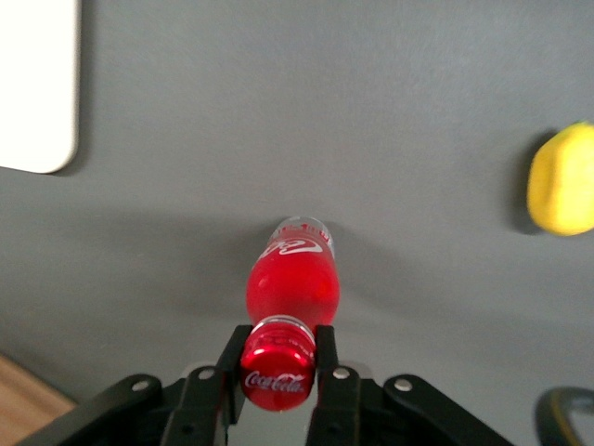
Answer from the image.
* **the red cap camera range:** 11.8 cm
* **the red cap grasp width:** 2.5 cm
